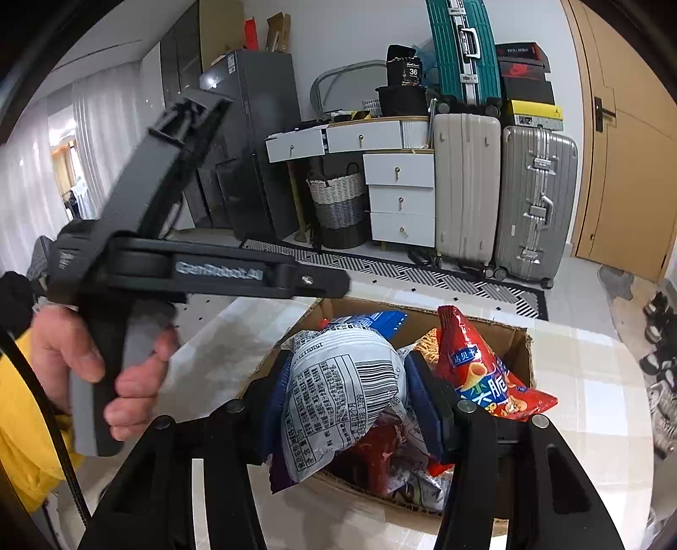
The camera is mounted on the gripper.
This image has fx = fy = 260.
How far is pixel [463, 111] from where the picture was taken?

883 millimeters

what depth is pixel [477, 294] at

1096 millimeters

Guess how far pixel [184, 383] is from the lens.

301 millimeters

dist pixel [240, 338] to pixel [528, 218]?

1189 millimeters

